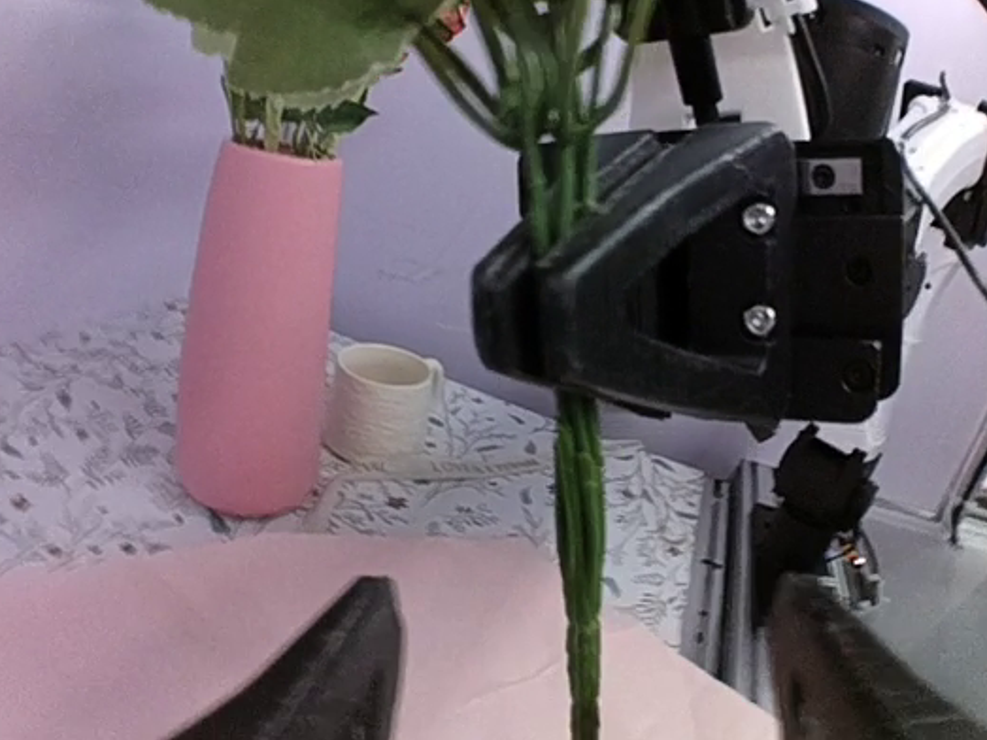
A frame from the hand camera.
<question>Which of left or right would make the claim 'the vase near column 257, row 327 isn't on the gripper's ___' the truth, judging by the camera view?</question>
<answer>Right</answer>
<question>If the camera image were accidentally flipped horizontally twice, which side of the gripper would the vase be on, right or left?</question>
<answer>Left</answer>
